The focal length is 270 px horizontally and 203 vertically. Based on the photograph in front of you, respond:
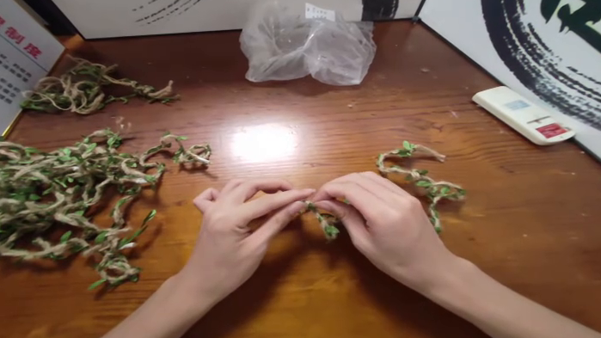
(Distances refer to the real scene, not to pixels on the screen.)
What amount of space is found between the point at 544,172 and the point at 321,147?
269 millimetres

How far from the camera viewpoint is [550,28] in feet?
1.085

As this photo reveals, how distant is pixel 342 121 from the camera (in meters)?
0.373

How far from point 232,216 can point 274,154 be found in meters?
0.144

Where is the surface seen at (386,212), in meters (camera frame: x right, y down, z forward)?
(0.062, 0.040, 0.214)

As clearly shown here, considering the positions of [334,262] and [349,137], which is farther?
[349,137]

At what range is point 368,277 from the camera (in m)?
0.285

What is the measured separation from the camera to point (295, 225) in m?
0.305

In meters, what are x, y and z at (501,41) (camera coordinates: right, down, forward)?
(0.303, -0.256, 0.390)

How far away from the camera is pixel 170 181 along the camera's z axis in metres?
0.323

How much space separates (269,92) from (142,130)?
0.653 ft

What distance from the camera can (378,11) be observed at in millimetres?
502

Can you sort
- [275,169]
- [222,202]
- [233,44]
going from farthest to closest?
[233,44], [275,169], [222,202]

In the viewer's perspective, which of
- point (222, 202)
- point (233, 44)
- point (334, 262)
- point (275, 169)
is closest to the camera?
point (222, 202)

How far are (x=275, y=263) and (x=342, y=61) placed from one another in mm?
365

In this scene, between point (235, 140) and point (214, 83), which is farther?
point (214, 83)

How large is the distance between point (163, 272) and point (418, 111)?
403mm

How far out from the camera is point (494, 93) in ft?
1.279

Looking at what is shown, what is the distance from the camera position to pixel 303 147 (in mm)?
349

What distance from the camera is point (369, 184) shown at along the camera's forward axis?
237 millimetres

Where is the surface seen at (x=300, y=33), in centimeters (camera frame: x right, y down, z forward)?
(0.0, -27.3, 36.9)

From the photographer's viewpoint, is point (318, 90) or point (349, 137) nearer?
point (349, 137)

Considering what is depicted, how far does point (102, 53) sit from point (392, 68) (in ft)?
1.776
